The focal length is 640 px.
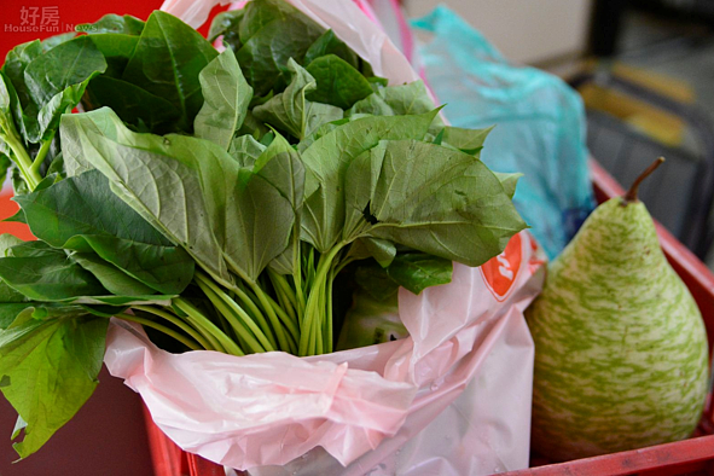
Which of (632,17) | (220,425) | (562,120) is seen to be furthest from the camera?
(632,17)

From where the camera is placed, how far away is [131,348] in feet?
1.49

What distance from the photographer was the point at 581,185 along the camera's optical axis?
0.96 m

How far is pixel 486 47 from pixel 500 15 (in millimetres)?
1322

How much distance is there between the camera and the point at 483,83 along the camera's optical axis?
104cm

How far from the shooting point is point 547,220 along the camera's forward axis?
946 mm

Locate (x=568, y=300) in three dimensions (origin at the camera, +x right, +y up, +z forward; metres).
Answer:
(0.20, -0.06, 0.60)

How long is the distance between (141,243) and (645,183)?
3.35ft

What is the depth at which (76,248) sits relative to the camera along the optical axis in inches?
15.3

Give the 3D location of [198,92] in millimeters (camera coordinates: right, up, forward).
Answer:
(-128, 118, 515)

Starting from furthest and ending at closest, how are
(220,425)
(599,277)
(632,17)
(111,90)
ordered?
(632,17) > (599,277) > (111,90) > (220,425)

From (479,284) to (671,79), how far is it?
2.24 meters

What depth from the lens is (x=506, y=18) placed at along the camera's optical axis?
233 centimetres

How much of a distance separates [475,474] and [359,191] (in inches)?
10.8

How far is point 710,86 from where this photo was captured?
8.01 feet

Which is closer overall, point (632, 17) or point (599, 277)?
point (599, 277)

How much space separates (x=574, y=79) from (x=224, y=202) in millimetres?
1121

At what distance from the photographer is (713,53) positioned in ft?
8.79

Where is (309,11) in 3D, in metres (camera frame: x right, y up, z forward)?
(-0.04, 0.19, 0.54)

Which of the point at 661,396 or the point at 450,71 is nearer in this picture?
the point at 661,396

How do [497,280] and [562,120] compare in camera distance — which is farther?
[562,120]

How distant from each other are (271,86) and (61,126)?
21 centimetres

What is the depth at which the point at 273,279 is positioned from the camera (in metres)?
0.47
